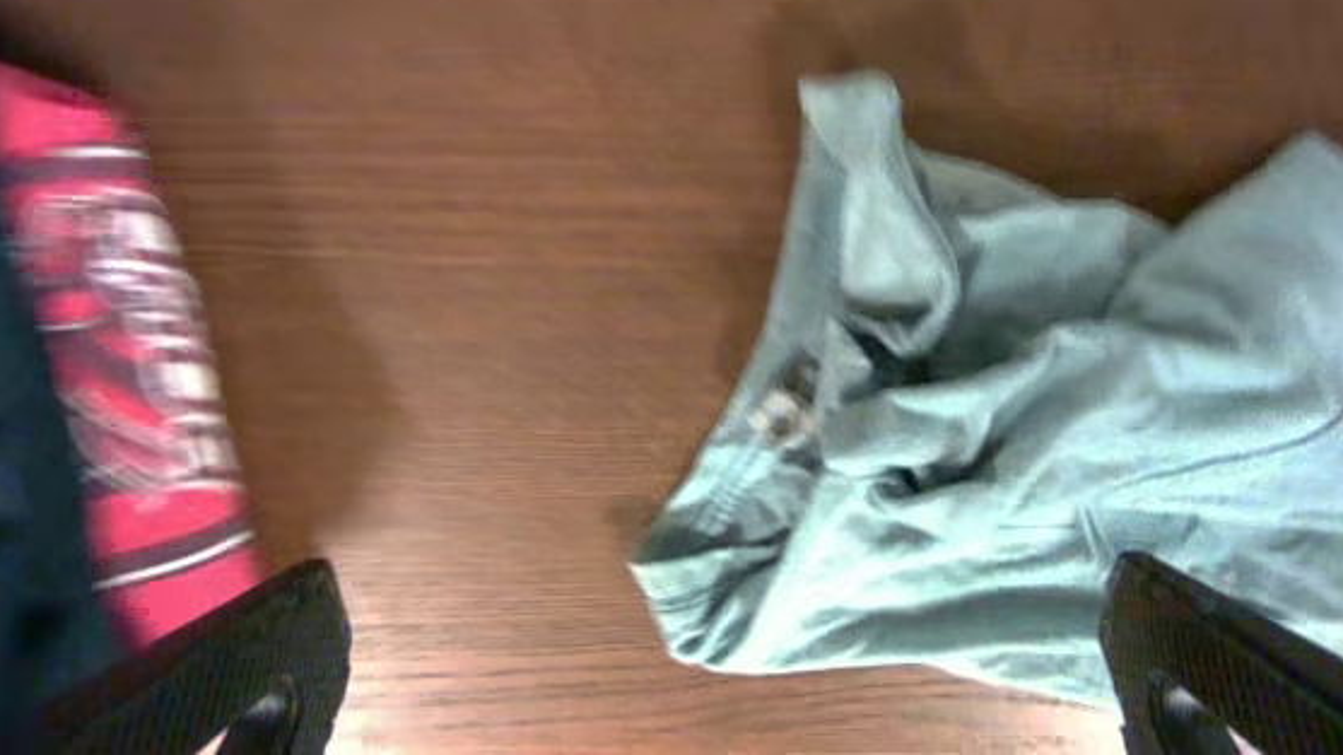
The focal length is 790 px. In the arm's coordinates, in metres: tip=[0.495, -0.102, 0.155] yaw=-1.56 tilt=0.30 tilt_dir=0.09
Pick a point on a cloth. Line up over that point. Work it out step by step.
Cloth: at (1062, 382)
Spot straight below the gripper: (740, 349)
Error right in the image ~ 0.091 m
Error up in the image ~ -0.002 m
Image right, in the arm's axes = (cos(yaw), sin(yaw)) = (cos(-1.56), sin(-1.56)) = (0.011, -1.000)
Image up, in the arm's axes = (-sin(yaw), cos(yaw)) = (1.000, 0.011)
Move = error right * image right + error up * image up = 0.091 * (0.011, -1.000) + (-0.002) * (1.000, 0.011) = (-0.001, -0.091) m
Target = tip + move = (0.495, -0.102) + (-0.001, -0.091) = (0.494, -0.193) m
Distance to move = sqrt((-0.001)**2 + (-0.091)**2) = 0.091 m
Already lined up (within 0.02 m)? 0.091 >= 0.02, so no
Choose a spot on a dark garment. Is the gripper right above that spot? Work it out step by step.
Dark garment: at (34, 630)
Spot straight below the gripper: (740, 349)
Error right in the image ~ -0.187 m
Error up in the image ~ -0.067 m
Image right, in the arm's axes = (cos(yaw), sin(yaw)) = (cos(-1.56), sin(-1.56)) = (0.011, -1.000)
Image up, in the arm's axes = (-sin(yaw), cos(yaw)) = (1.000, 0.011)
Move = error right * image right + error up * image up = -0.187 * (0.011, -1.000) + (-0.067) * (1.000, 0.011) = (-0.069, 0.186) m
Target = tip + move = (0.495, -0.102) + (-0.069, 0.186) = (0.426, 0.084) m
Distance to move = sqrt((-0.069)**2 + 0.186**2) = 0.198 m
Lined up (within 0.02 m)? 0.198 >= 0.02, so no
